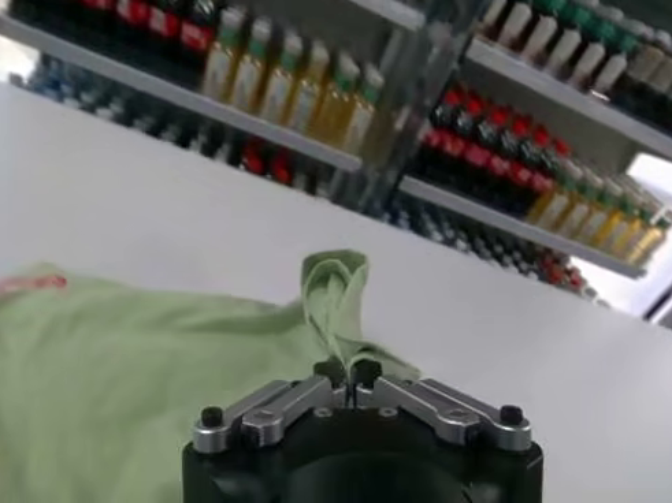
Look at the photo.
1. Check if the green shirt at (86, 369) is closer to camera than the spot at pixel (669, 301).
Yes.
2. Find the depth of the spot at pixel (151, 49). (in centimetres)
102.9 centimetres.
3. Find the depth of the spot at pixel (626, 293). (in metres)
2.170 metres.
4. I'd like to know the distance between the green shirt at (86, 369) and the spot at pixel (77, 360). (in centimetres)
1.0 centimetres.
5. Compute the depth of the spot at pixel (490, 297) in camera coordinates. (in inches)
24.6 inches.
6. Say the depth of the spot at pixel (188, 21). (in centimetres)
100.0 centimetres.
